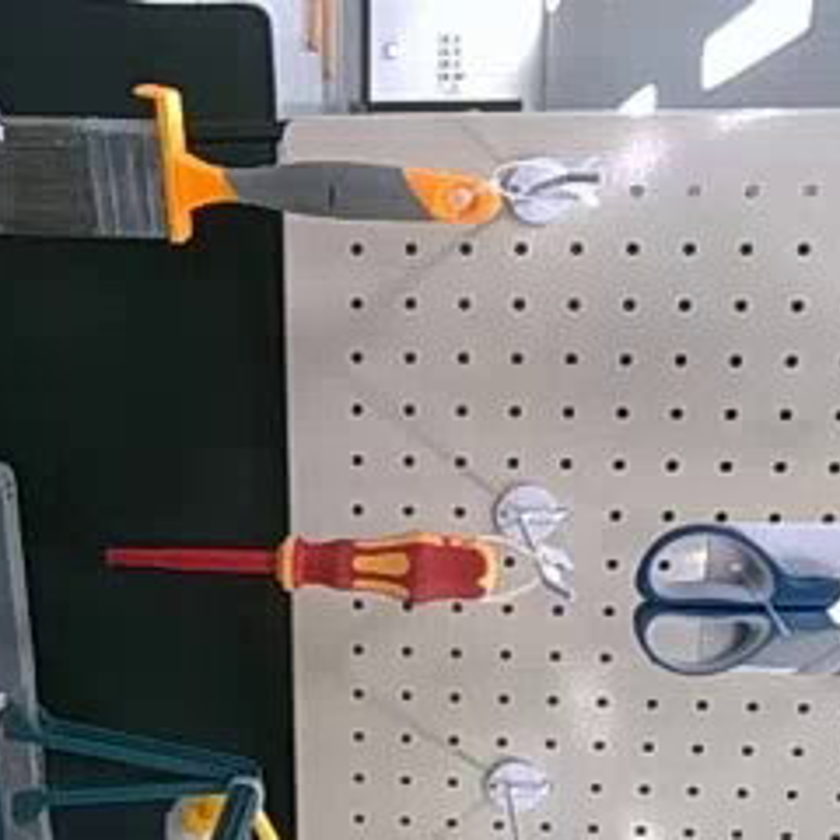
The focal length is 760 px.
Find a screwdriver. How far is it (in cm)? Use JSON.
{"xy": [421, 568], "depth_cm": 34.5}
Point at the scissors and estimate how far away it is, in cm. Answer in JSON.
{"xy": [722, 596], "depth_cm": 34.3}
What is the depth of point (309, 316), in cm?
41.7
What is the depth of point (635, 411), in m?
0.413
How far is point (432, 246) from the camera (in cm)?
40.4
